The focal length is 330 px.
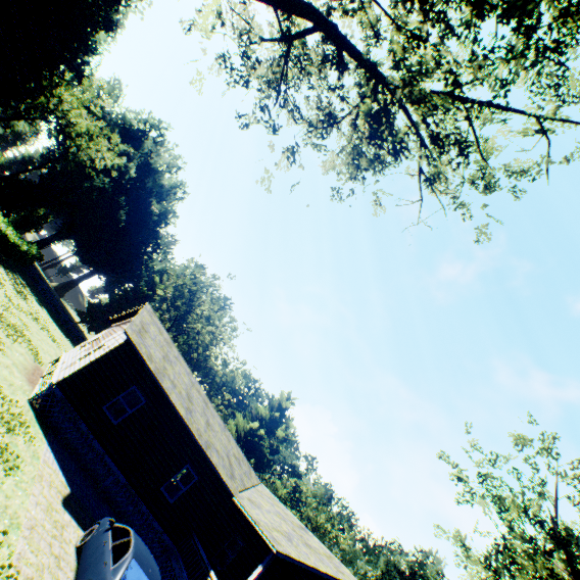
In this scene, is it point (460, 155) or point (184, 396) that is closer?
point (460, 155)

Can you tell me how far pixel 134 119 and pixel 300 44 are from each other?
7408 cm

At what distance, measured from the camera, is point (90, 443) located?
1471cm

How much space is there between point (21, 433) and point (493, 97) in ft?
58.4

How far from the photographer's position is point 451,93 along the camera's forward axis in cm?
1084

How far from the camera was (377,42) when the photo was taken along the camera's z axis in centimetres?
977

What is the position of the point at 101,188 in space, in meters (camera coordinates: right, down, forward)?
(-30.92, -16.72, 51.89)

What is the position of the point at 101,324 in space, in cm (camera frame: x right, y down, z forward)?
(-4370, 773, 7457)

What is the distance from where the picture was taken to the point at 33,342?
2116cm

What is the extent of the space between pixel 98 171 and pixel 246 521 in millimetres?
60364

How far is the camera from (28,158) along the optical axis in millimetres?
76482

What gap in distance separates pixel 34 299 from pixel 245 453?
133 ft

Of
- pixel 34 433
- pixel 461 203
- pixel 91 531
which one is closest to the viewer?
pixel 91 531

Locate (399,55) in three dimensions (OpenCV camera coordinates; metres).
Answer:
(3.64, -7.85, 10.72)

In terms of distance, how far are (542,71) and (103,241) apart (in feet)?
200

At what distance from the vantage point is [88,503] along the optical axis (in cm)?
1276

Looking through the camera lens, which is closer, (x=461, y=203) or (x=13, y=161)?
(x=461, y=203)

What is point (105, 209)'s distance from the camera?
169ft

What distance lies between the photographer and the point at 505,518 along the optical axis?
76.2ft

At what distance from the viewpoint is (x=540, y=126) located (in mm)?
10806

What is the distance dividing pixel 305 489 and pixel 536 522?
6314 cm

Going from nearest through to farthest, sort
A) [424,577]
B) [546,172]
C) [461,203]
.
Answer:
[546,172] → [461,203] → [424,577]
